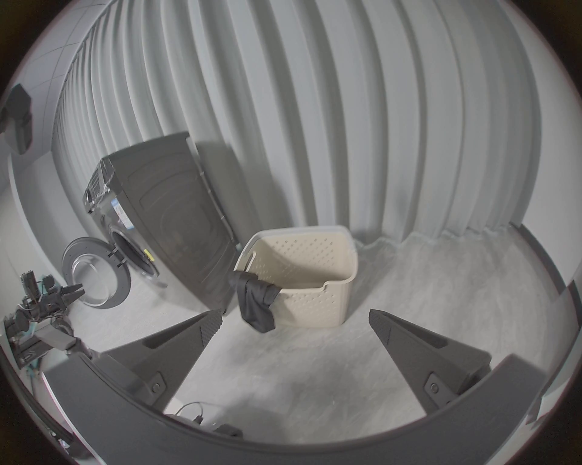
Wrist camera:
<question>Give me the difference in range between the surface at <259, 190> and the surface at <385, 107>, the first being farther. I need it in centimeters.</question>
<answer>Around 31.0 cm</answer>
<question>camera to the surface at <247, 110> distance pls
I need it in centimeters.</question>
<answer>Around 61.5 cm</answer>
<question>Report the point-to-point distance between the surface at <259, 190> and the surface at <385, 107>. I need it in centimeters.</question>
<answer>Around 73.5 cm</answer>
